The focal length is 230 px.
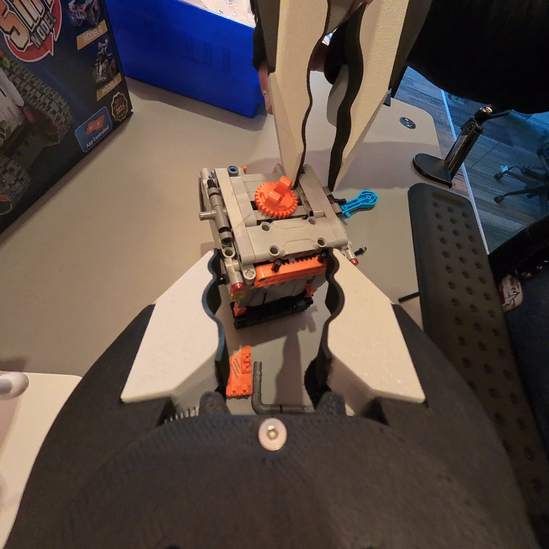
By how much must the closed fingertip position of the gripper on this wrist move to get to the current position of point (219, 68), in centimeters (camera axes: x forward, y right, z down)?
(14.5, -7.1, -25.0)

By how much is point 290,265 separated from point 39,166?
254 millimetres

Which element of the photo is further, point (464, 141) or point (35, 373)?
point (464, 141)

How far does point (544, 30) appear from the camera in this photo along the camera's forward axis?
0.21 meters

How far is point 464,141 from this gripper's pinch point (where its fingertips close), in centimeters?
49.8

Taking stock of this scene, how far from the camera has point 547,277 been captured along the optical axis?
0.777ft

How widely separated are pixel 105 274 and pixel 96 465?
0.20 meters

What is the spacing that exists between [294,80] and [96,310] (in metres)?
0.22

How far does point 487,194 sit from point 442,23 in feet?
9.37

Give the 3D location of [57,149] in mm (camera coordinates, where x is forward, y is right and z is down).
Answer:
(222, -209, -120)

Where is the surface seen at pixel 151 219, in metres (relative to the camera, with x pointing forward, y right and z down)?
(0.242, -0.129, -0.058)

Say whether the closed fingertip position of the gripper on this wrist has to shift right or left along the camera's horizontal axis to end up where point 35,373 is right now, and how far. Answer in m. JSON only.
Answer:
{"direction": "left", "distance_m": 0.172}

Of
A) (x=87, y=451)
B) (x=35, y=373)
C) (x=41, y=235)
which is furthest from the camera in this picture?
(x=41, y=235)

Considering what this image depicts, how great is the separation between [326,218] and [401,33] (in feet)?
0.34

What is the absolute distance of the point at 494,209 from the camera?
2165 mm

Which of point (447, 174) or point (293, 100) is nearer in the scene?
point (293, 100)

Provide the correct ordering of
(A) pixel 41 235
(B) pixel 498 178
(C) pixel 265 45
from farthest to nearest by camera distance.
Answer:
(B) pixel 498 178 → (A) pixel 41 235 → (C) pixel 265 45

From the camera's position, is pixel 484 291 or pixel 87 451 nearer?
pixel 87 451

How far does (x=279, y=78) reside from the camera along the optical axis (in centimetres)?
12.6

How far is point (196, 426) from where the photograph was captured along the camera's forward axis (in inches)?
1.98

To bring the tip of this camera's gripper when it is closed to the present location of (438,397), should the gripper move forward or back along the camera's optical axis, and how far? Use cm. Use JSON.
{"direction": "back", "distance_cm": 9.2}

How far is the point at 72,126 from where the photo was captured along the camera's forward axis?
0.746ft

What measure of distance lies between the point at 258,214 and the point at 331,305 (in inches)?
2.98

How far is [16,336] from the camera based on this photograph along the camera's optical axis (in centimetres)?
17.4

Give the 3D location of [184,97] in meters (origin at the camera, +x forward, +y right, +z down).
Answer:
(0.338, -0.132, -0.260)

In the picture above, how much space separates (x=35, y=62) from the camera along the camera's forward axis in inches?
7.04

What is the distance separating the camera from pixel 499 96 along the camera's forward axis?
263 millimetres
